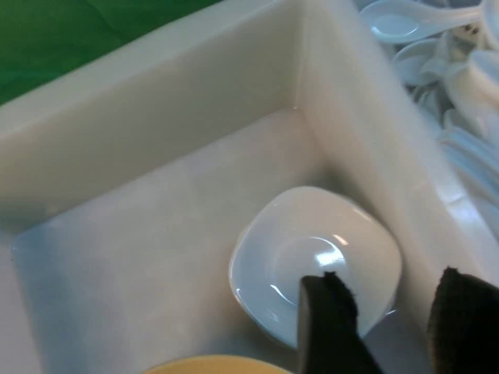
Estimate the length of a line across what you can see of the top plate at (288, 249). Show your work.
Actual size ≈ 12.9 cm
Edges: (260, 326), (371, 215)
Size in pixels = √((371 - 260)² + (326 - 215)²) = 157 px
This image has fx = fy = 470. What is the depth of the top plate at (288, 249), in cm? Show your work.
Depth = focal length × actual size / size in pixels = 470 × 12.9 / 157 = 38.6 cm
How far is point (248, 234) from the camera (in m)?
0.406
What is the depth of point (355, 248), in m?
0.391
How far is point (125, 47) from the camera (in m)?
0.375
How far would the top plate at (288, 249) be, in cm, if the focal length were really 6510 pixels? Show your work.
Depth = focal length × actual size / size in pixels = 6510 × 12.9 / 157 = 534.9 cm
